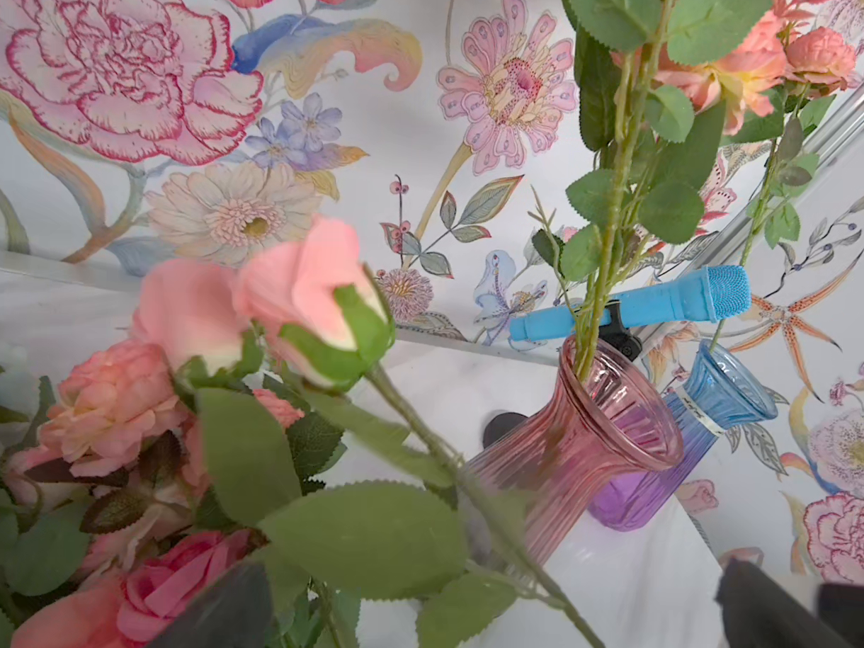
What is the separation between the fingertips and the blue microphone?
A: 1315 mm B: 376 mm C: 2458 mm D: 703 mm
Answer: B
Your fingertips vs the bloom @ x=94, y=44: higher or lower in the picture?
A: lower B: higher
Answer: A
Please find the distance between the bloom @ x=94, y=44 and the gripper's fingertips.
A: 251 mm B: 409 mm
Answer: B
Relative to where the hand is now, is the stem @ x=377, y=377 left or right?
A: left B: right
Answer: A
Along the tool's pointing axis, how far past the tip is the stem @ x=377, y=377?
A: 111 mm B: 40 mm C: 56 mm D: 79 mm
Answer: D
